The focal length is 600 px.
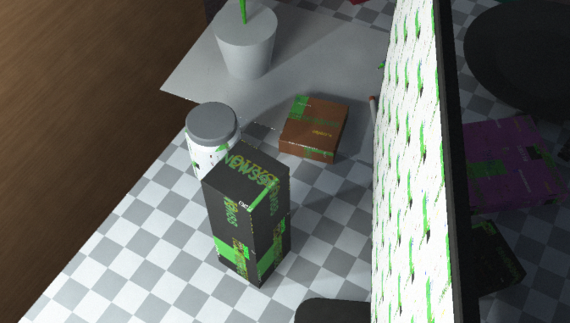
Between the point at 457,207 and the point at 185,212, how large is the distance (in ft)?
1.890

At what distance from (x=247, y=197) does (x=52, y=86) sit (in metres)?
0.669

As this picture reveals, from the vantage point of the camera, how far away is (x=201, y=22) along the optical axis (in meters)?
1.485

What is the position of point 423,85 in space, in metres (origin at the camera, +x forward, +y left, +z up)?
(0.369, -0.085, 0.046)

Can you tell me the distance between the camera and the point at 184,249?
76.9 centimetres

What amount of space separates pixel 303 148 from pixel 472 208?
0.767 ft

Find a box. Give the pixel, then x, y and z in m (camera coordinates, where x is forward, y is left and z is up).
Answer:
(313, 129), at (0.843, -0.040, 0.045)

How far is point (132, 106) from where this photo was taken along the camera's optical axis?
53.87 inches

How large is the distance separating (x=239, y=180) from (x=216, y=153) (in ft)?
0.508

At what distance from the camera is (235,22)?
88.6cm

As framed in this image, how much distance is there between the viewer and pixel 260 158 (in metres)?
0.624

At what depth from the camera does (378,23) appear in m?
1.008

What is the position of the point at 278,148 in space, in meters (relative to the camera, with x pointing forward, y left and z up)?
(0.860, 0.010, 0.018)

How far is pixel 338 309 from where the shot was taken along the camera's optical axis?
27.95 inches

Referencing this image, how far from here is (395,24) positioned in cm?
57.7

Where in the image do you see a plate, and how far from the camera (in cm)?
(550, 59), 94.7 cm
